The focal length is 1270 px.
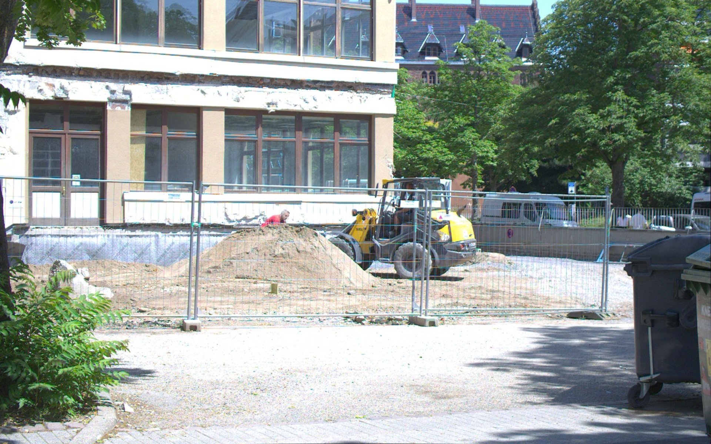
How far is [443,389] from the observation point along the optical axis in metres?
11.8

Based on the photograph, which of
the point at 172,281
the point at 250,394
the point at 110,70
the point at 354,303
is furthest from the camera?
the point at 110,70

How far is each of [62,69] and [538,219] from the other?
2534cm

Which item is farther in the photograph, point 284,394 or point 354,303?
point 354,303

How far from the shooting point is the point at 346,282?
27.8 m

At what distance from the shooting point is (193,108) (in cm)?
3763

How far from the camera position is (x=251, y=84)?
38391 mm

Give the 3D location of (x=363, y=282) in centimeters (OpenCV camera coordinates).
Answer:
(22, 142, 2799)

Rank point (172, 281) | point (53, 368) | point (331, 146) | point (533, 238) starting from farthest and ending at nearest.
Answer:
point (533, 238), point (331, 146), point (172, 281), point (53, 368)

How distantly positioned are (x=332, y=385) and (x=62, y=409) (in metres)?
3.69

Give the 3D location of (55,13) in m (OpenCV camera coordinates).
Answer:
(-2.02, -1.38, 8.60)

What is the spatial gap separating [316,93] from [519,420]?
2987cm

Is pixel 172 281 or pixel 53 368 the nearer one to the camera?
pixel 53 368

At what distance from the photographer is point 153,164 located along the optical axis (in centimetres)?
3721

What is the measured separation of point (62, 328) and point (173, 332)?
313 inches

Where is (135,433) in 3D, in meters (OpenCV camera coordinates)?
(-1.53, 1.51, 8.92)

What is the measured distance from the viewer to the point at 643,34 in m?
48.7

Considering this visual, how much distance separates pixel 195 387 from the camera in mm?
11629

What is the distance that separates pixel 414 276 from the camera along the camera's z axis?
3052 centimetres

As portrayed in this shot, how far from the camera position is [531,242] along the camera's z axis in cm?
4957

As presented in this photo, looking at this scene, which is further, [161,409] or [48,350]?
[161,409]

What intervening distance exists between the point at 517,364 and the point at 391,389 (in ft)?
8.23

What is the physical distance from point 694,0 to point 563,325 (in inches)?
1294
